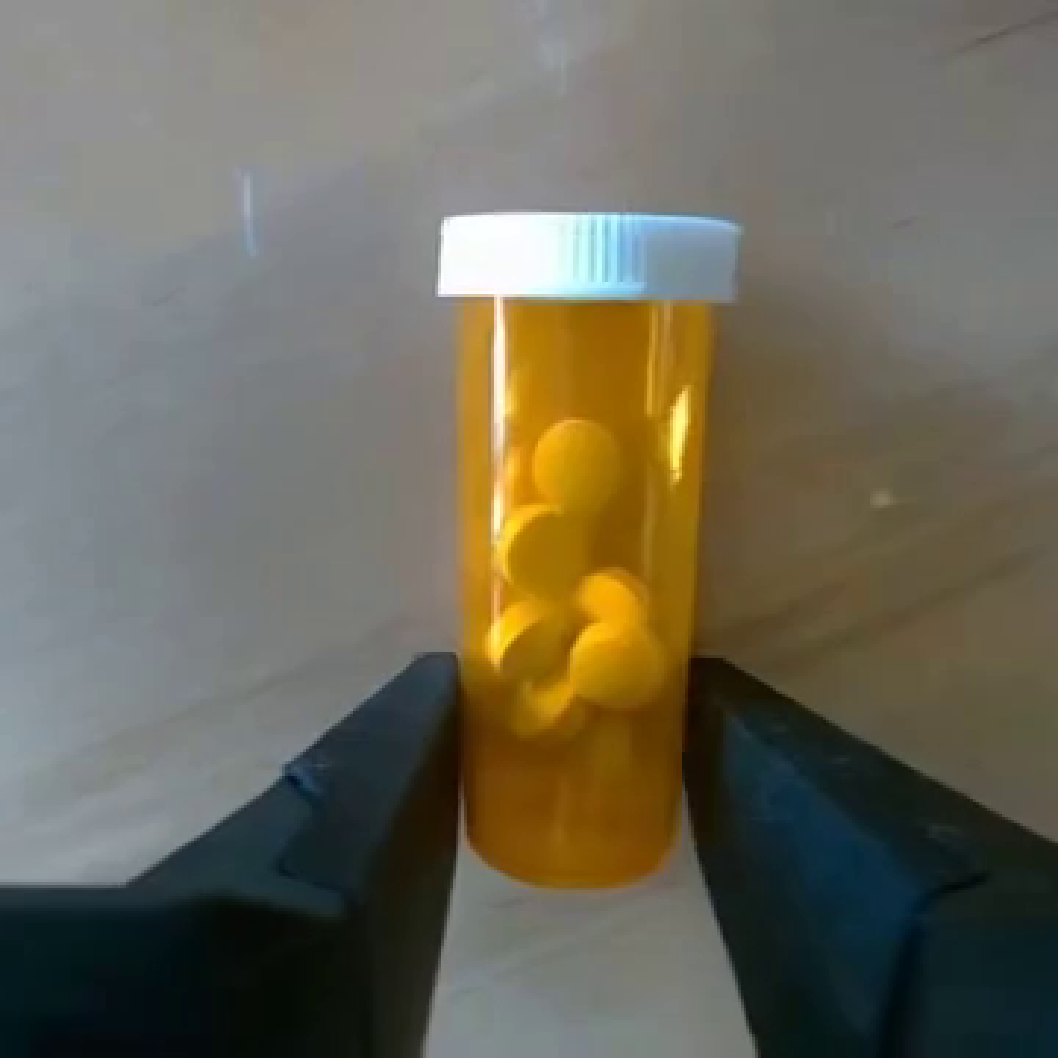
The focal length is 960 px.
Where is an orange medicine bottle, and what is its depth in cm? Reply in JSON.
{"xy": [589, 292], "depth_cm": 8.0}
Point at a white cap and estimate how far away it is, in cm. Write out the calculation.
Pixel: (515, 254)
Edge pixels: (442, 252), (733, 258)
Span in pixels = √((733 - 442)² + (258 - 252)²) = 291 px
Physical span ≈ 2.6 cm
Distance from the camera = focal length × physical span / span in pixels = 960 × 2.6 / 291 = 8.6 cm
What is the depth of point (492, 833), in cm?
9.7
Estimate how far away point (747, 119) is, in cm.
9.7
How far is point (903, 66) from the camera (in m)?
0.096
